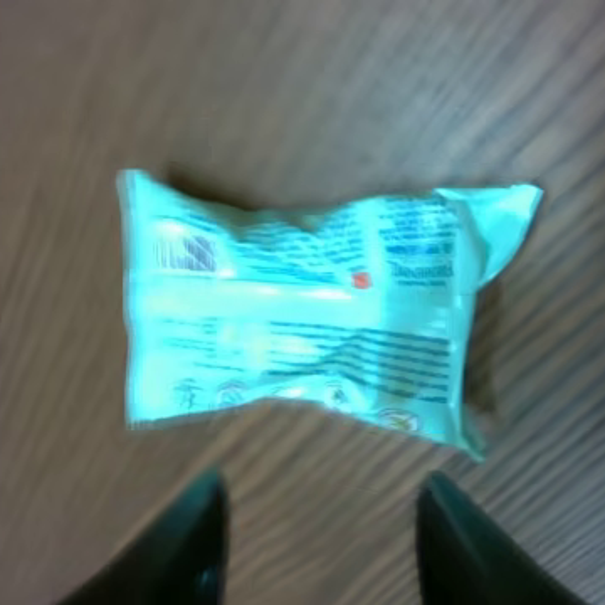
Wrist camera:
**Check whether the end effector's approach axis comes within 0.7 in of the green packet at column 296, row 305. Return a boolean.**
True

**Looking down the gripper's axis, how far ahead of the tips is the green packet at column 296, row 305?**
Approximately 8.2 cm

